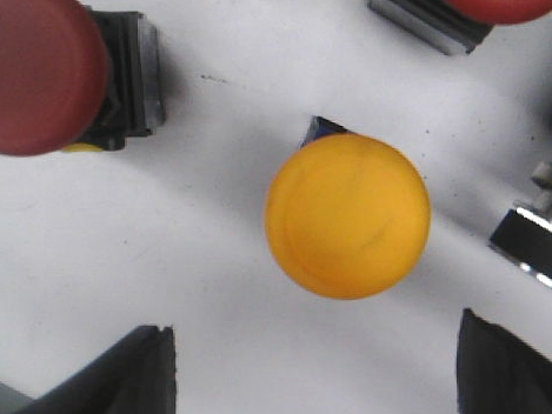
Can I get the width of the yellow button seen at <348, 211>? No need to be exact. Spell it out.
thirty-seven millimetres
